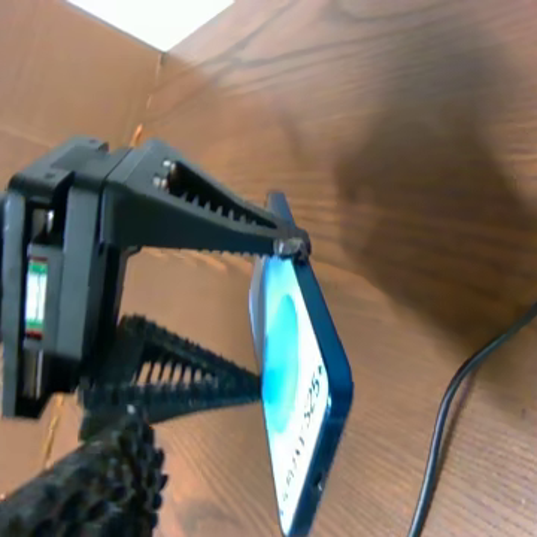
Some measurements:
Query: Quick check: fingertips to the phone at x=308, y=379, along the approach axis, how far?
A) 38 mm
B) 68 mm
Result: A) 38 mm
